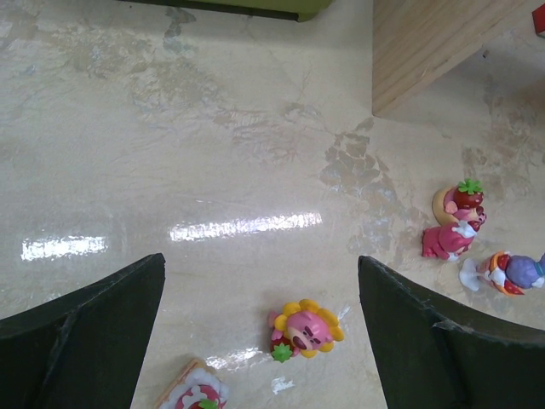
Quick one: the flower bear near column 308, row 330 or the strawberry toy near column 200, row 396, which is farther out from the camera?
The flower bear, it's more distant.
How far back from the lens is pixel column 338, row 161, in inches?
Maybe 15.0in.
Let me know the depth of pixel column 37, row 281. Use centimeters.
25.6cm from the camera.
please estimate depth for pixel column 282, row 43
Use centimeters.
That's 38.8cm.
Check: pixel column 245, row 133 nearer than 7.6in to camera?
no
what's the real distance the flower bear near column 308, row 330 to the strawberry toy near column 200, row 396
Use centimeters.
Just about 9.5cm.
